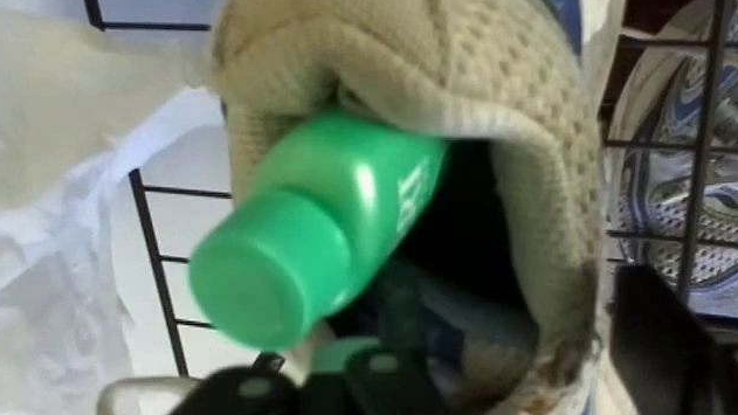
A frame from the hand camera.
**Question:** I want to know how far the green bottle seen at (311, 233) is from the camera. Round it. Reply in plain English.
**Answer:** Along the camera's viewing axis, the green bottle seen at (311, 233) is 5 inches out.

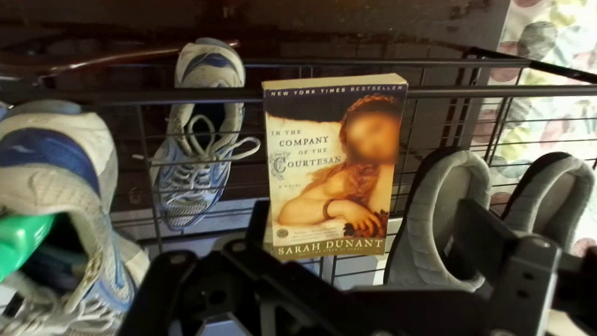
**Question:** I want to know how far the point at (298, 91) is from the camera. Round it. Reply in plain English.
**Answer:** Along the camera's viewing axis, the point at (298, 91) is 12 inches out.

